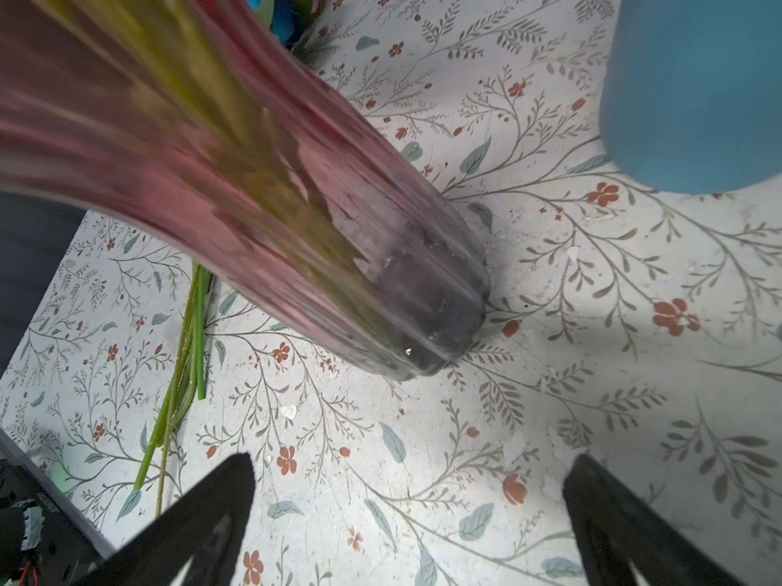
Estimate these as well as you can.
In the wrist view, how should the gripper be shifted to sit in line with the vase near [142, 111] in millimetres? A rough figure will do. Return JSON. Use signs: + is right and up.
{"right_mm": -62, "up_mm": 88}

